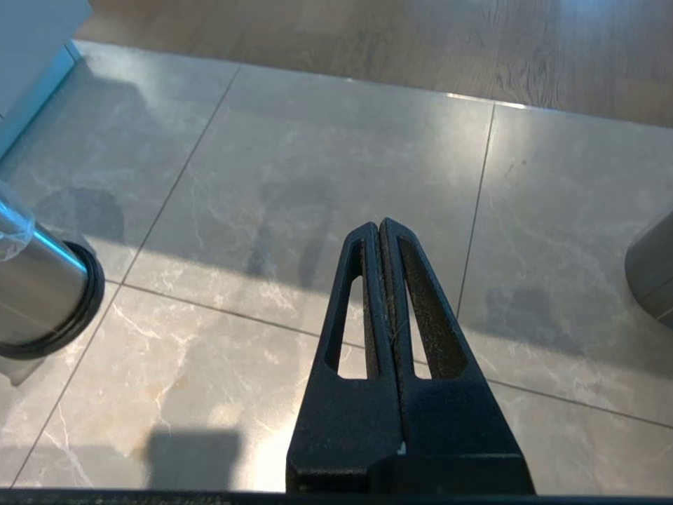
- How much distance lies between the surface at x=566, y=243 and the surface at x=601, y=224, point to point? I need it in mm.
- 80 mm.
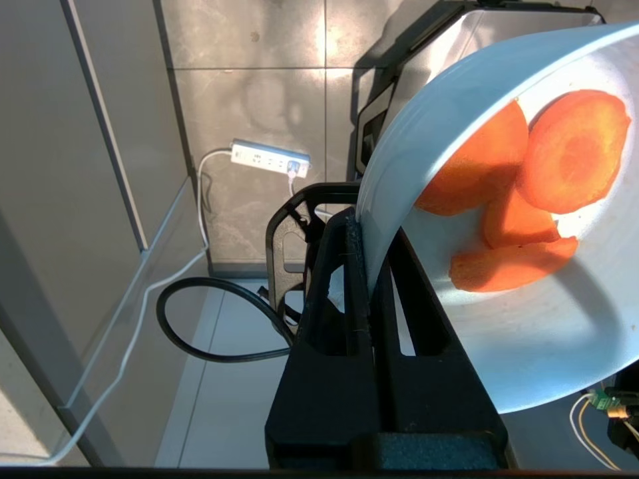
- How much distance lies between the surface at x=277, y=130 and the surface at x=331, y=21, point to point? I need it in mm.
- 294 mm.
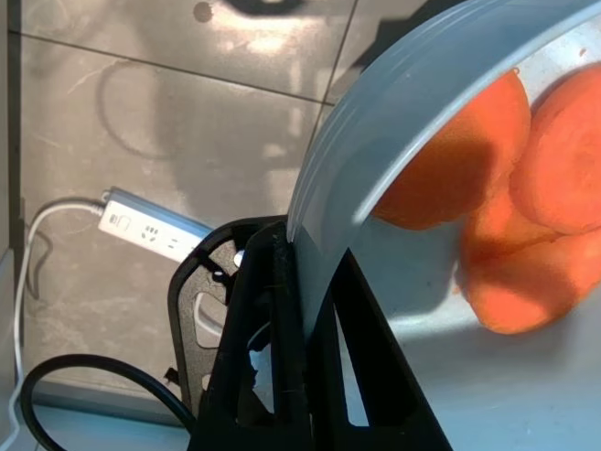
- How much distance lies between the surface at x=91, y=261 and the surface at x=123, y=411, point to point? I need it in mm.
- 353 mm.
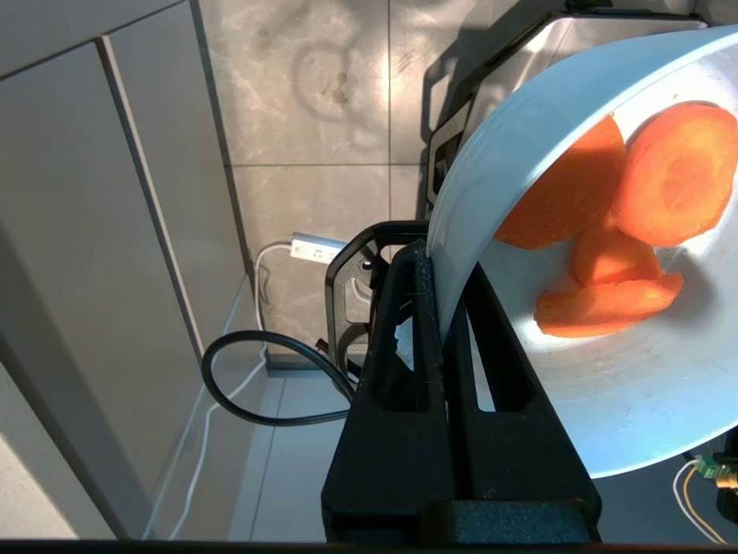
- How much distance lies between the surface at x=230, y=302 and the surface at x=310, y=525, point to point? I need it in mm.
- 517 mm.
